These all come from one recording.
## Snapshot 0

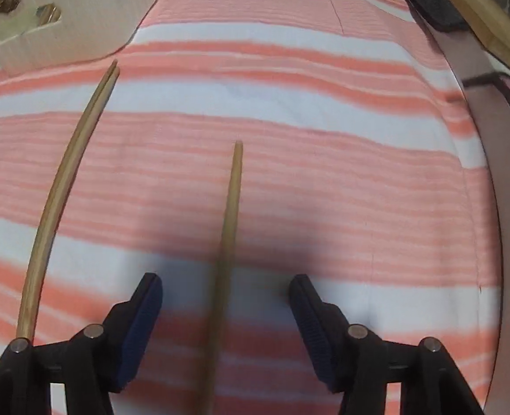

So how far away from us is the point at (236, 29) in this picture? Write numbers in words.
Eighteen centimetres
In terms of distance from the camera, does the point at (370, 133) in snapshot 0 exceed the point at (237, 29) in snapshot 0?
No
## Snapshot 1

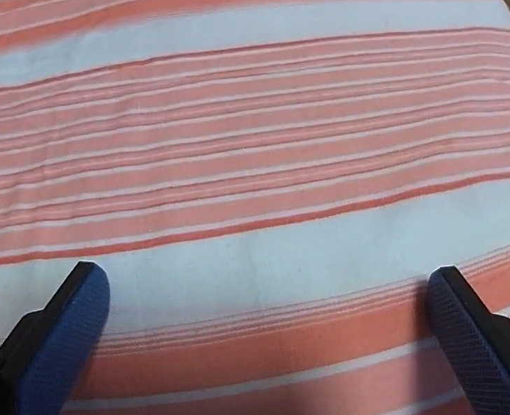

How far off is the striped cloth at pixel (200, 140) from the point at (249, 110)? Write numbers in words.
Two centimetres
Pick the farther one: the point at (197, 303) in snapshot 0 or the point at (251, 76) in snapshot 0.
The point at (251, 76) in snapshot 0
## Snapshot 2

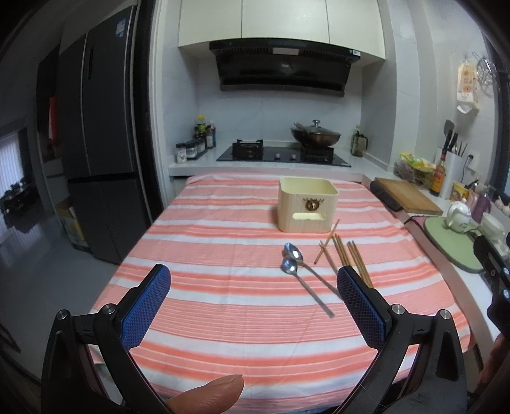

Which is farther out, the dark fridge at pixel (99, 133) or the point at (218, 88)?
The point at (218, 88)
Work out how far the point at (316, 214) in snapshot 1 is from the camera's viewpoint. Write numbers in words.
Thirteen centimetres
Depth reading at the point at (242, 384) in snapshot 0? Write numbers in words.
Eleven centimetres
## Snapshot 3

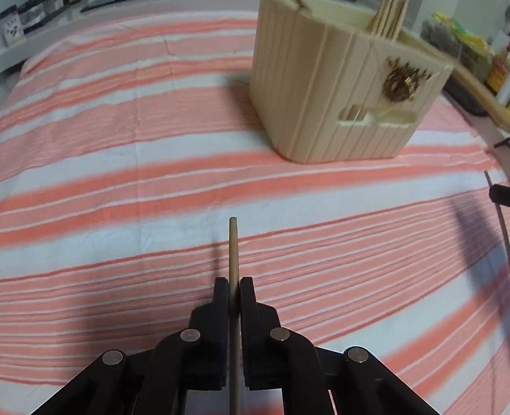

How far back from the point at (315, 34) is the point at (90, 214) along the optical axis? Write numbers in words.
Four centimetres
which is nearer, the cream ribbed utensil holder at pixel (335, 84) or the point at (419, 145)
The cream ribbed utensil holder at pixel (335, 84)
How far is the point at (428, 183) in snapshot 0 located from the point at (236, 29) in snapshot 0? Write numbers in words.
Eighteen centimetres
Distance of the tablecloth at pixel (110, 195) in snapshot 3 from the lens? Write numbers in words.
Seventeen centimetres
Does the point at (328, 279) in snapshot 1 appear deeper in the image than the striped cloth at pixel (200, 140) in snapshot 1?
No
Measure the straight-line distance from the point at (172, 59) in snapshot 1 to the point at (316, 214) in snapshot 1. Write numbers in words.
Nine centimetres
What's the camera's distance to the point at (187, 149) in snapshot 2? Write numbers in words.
One hundred three centimetres
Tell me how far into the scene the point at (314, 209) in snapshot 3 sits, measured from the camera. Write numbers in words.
Nineteen centimetres
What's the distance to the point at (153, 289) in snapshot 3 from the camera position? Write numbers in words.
Fourteen centimetres
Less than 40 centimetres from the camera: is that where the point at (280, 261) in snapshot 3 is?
Yes
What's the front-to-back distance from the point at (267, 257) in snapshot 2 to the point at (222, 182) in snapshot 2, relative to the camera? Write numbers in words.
Forty-three centimetres
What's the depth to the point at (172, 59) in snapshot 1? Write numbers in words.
Sixteen centimetres
